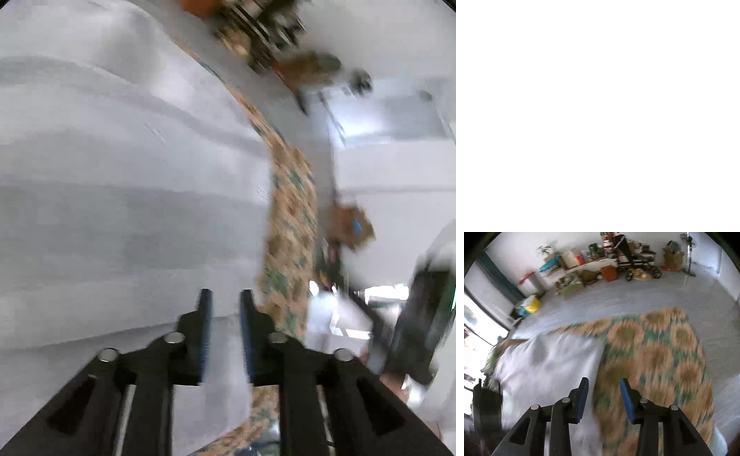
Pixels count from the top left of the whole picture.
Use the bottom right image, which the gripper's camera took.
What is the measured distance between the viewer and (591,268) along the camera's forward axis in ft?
5.038

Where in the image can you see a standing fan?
[690, 239]

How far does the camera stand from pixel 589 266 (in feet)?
4.911

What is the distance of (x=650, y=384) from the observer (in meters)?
0.198

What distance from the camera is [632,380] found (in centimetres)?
21.3

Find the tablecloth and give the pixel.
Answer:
[662, 363]

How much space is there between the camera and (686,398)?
15.5 centimetres

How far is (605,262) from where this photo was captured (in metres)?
1.421

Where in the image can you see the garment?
[547, 370]

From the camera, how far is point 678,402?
0.159 meters

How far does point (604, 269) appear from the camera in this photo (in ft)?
4.251
